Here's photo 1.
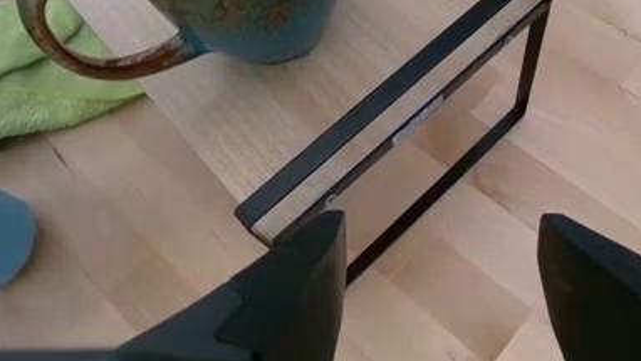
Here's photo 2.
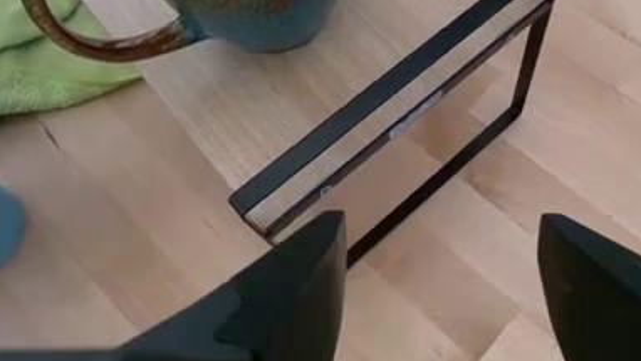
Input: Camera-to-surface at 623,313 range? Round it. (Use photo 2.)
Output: Approximately 3in.
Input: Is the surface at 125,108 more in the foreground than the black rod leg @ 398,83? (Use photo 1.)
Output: no
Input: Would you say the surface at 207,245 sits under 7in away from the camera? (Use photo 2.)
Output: no
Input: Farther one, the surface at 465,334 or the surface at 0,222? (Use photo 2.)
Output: The farther one is the surface at 0,222.
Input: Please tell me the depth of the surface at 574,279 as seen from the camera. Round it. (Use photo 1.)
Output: The depth is 3in.
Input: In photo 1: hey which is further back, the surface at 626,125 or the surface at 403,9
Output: The surface at 626,125.
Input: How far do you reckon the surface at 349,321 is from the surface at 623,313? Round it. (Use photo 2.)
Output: Around 13in.
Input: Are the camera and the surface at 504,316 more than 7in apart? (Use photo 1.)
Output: yes
